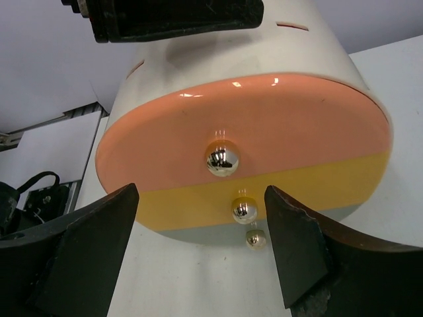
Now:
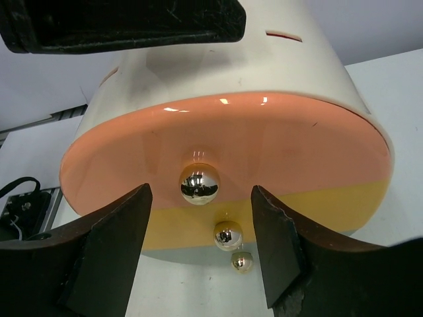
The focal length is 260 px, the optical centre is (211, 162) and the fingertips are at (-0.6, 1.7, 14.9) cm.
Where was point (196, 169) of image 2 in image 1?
[219, 145]
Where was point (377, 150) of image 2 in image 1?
[377, 124]
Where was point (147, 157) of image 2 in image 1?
[177, 136]
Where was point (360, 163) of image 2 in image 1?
[362, 136]
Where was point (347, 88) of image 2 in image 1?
[349, 68]
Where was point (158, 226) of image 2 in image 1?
[181, 202]
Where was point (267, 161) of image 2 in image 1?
[280, 136]
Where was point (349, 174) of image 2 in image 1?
[353, 147]
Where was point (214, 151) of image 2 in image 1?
[235, 129]
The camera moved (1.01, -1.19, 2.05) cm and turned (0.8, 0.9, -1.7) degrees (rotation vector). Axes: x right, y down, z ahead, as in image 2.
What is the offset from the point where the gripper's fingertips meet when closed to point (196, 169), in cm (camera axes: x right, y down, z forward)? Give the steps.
In image 1: (219, 145)
Lens distortion: small
Corrected for the turn = (219, 145) rotated by (-0.8, -0.9, 1.7) degrees = (215, 149)
Parallax in y = 149 - 169 = -20 px
Pixels from centre = 149 - 162 = -13 px
Depth = (focal length * move down - pixels from centre * move ahead) / parallax = (260 * (-1.19) - (-13) * 2.05) / (-20) = (-309.4 - (-26.65)) / (-20) = -282.75 / (-20) = 14.1 cm
Right of the camera = (x - centre x) * depth / focal length = (196 - 211) * 14.1 / 260 = -0.8 cm
Down from the camera = (y - centre y) * depth / focal length = (169 - 162) * 14.1 / 260 = 0.4 cm
Offset = (right, down, depth) - fingertips = (-0.8, 0.4, 14.1) - (-0.6, 1.7, 14.9) = (-0.2, -1.3, -0.8) cm
Would closing now pinch that exact spot? maybe
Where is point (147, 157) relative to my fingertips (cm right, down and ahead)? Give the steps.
In image 1: (177, 136)
Lens distortion: small
Corrected for the turn = (177, 136) rotated by (-0.8, -0.9, 1.7) degrees = (174, 139)
Parallax in x = 174 - 147 = 27 px
Pixels from centre = 174 - 211 = -37 px
Depth = (focal length * move right - pixels from centre * move ahead) / parallax = (260 * 1.01 - (-37) * 2.05) / 27 = (262.6 - (-75.85)) / 27 = 338.45 / 27 = 12.5 cm
Right of the camera = (x - centre x) * depth / focal length = (147 - 211) * 12.5 / 260 = -3.1 cm
Down from the camera = (y - centre y) * depth / focal length = (157 - 162) * 12.5 / 260 = -0.2 cm
Offset = (right, down, depth) - fingertips = (-3.1, -0.2, 12.5) - (-0.6, 1.7, 14.9) = (-2.5, -1.9, -2.4) cm
Would closing now pinch that exact spot? no
